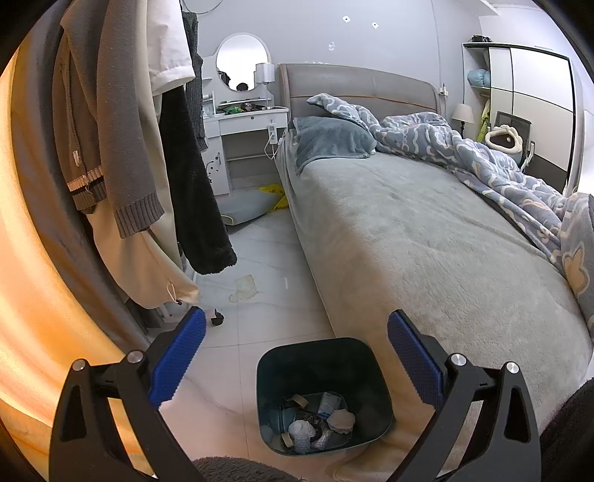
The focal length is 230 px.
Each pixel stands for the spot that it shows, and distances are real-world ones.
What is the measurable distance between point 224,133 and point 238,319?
1.236 meters

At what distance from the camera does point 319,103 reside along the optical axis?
4.254ft

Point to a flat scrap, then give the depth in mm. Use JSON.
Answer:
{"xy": [244, 289], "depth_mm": 937}

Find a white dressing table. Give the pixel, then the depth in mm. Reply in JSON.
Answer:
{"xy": [245, 148], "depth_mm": 1687}

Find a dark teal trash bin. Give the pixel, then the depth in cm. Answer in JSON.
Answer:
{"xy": [367, 367], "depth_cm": 39.3}

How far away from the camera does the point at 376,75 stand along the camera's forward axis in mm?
1468

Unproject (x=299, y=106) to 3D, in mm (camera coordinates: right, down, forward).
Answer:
(30, -1028, 1465)

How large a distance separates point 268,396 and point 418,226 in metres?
0.486

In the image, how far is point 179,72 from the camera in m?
0.309

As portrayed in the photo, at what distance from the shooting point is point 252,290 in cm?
93.0

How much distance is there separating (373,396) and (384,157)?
1044mm

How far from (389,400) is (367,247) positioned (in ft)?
0.995

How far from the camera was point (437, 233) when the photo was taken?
422 mm

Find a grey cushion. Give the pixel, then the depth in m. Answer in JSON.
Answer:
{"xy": [245, 207], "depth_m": 1.371}

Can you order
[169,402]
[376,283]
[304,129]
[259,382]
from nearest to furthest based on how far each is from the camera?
1. [259,382]
2. [376,283]
3. [169,402]
4. [304,129]

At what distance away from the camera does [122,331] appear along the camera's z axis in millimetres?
451

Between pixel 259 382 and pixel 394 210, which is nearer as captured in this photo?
pixel 259 382

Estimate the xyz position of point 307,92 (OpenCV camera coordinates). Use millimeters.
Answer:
(89, -1154, 1440)

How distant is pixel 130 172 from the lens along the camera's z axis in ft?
0.815

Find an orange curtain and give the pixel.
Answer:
[26,259]

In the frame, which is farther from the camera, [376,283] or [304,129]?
[304,129]

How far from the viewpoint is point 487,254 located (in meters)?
0.345
